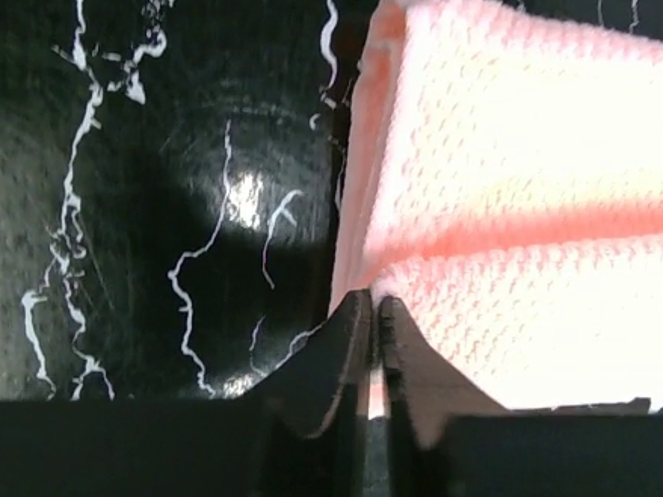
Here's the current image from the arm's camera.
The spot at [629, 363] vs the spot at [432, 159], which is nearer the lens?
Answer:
the spot at [432, 159]
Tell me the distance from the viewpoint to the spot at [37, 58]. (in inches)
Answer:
roughly 5.4 inches
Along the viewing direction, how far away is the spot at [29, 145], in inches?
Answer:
roughly 5.5 inches
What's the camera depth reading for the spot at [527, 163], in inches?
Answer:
roughly 6.3 inches
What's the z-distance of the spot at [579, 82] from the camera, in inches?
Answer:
roughly 6.0 inches
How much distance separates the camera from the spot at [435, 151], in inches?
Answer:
roughly 5.8 inches
